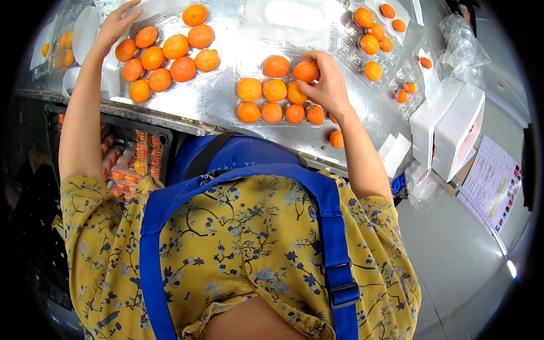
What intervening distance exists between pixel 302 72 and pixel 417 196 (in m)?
0.93

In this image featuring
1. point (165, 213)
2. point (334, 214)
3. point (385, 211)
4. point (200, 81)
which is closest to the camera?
point (165, 213)

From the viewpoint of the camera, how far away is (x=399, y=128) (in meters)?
0.53

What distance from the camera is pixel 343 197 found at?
0.25 meters

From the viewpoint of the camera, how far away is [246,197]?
0.19 m

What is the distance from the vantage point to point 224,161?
0.26 metres

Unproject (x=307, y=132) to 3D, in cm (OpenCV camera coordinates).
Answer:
(10.6, -10.1, 46.7)

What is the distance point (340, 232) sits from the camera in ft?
0.51

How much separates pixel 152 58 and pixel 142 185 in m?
0.24

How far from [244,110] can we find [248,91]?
48 millimetres

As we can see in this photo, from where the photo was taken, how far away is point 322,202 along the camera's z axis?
0.18m

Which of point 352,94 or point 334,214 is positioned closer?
point 334,214

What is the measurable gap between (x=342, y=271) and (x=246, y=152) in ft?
0.71

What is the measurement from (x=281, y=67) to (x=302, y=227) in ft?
0.96

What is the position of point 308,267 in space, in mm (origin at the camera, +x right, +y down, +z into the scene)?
(35, 89, 136)

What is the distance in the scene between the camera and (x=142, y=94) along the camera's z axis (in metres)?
0.27

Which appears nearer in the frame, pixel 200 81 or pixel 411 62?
pixel 200 81

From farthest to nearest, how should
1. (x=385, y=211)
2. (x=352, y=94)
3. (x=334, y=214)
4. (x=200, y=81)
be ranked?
(x=352, y=94)
(x=200, y=81)
(x=385, y=211)
(x=334, y=214)

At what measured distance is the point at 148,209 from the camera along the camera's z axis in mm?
140

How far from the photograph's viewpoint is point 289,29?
0.28 metres

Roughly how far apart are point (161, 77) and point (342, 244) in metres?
0.39

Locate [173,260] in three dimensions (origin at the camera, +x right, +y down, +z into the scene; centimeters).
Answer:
(-8.8, 8.5, 12.7)

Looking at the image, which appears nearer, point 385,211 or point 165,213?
point 165,213
